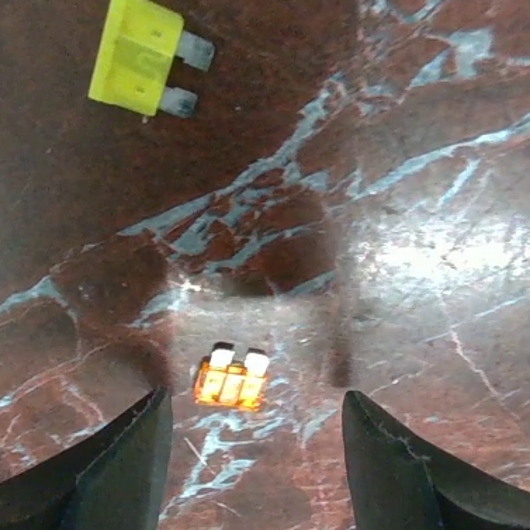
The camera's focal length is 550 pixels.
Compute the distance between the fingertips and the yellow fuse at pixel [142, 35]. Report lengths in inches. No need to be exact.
roughly 4 inches

